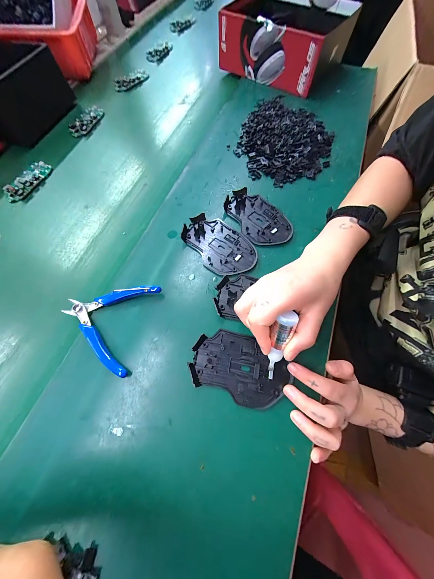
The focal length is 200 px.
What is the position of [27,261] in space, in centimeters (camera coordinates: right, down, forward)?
(-29.3, -4.4, 31.5)

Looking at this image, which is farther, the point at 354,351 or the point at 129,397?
the point at 354,351

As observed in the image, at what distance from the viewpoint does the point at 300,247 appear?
1.002 ft

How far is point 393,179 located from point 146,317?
36.1 centimetres

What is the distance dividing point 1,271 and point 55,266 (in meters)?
0.08

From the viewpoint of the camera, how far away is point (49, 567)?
12.4 centimetres

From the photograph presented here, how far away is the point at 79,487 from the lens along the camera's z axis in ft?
0.66

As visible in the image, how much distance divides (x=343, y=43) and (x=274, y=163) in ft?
1.30

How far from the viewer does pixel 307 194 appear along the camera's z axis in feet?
1.14

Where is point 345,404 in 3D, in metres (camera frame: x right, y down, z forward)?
(0.146, 0.130, 0.230)

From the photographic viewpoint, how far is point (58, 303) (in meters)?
0.28

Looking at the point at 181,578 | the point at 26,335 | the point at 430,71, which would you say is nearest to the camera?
the point at 181,578

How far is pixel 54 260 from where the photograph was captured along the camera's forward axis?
0.31 metres

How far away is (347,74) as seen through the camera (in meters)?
0.48

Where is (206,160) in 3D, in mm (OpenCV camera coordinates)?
(-19, -241, 379)

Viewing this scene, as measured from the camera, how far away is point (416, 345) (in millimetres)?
248

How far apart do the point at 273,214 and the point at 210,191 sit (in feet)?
0.39

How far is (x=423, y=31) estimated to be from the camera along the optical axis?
49.8 cm

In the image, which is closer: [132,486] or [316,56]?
[132,486]

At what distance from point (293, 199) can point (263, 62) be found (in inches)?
14.65

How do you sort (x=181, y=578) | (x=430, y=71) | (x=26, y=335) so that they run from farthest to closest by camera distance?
1. (x=430, y=71)
2. (x=26, y=335)
3. (x=181, y=578)

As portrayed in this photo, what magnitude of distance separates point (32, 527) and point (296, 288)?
333 millimetres
